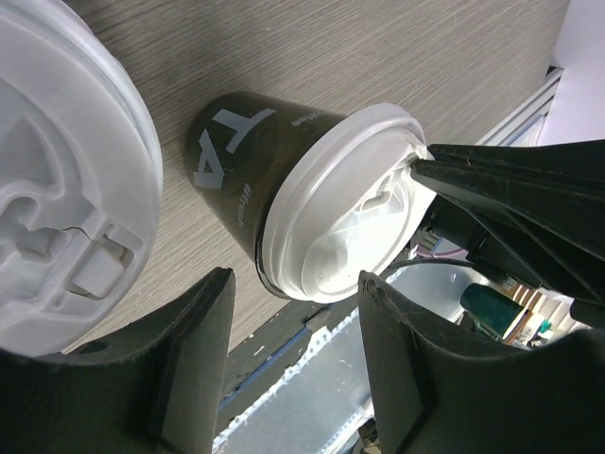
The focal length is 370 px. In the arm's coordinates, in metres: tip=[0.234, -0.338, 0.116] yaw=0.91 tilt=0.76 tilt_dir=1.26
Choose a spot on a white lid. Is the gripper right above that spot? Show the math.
White lid: at (345, 212)
Going straight down, the gripper lands at: (295, 274)
Offset right in the picture ≈ 0.006 m
Offset up in the picture ≈ 0.036 m
Picture right, in the arm's axes = (cos(yaw), sin(yaw)) = (cos(0.91), sin(0.91)) = (0.614, 0.790)
Picture up, in the arm's axes = (-sin(yaw), cos(yaw)) = (-0.790, 0.614)
Move = offset right * picture right + offset up * picture up = 0.006 * (0.614, 0.790) + 0.036 * (-0.790, 0.614) = (-0.025, 0.027) m
Target = tip + move = (0.234, -0.338) + (-0.025, 0.027) = (0.209, -0.311) m
Distance to move = sqrt((-0.025)^2 + 0.027^2) = 0.037 m
Lined up (within 0.02 m)? 0.037 >= 0.02, so no
